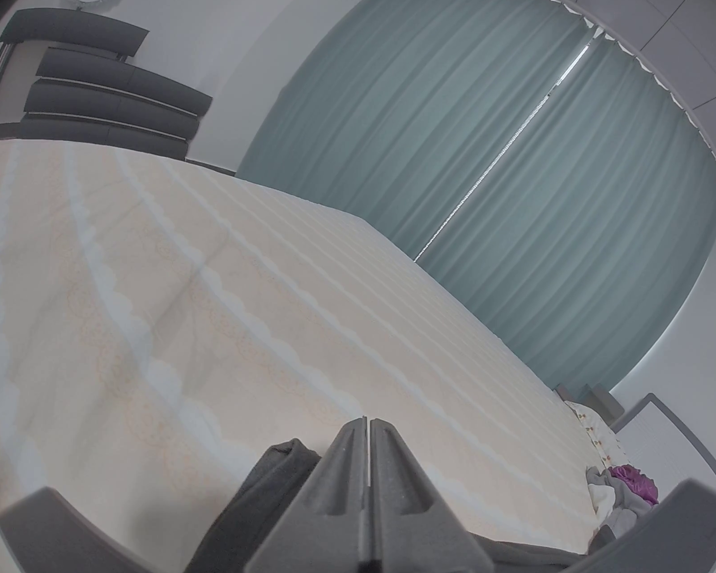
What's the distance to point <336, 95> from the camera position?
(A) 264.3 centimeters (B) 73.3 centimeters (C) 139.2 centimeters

C

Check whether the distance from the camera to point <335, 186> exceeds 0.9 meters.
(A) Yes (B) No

A

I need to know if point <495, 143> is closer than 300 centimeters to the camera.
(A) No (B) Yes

B

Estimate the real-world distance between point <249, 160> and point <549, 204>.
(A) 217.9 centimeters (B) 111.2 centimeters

A

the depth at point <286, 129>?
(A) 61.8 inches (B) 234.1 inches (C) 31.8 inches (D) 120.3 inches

A

